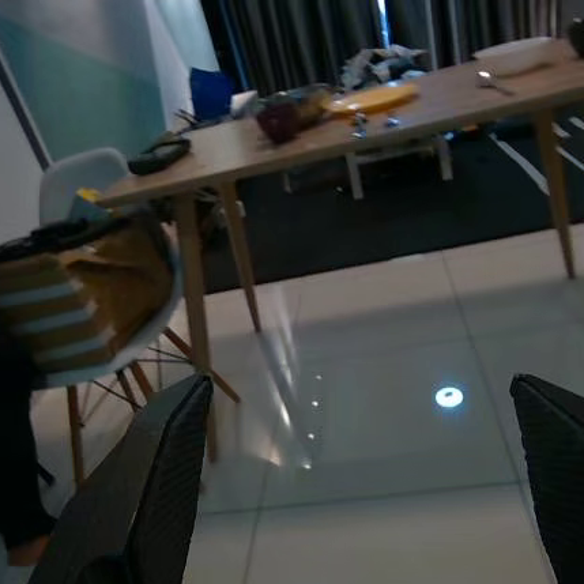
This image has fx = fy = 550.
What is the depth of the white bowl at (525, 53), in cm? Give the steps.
Real span ≈ 14.6 cm
Opposite edges: (481, 67), (552, 46)
Apparent span = √((552 - 481)² + (67 - 46)²) = 74 px
Depth = focal length · real span / apparent span = 550 · 14.6 / 74 = 108.5 cm
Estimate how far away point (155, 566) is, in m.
0.074
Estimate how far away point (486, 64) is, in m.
1.146
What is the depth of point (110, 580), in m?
0.066
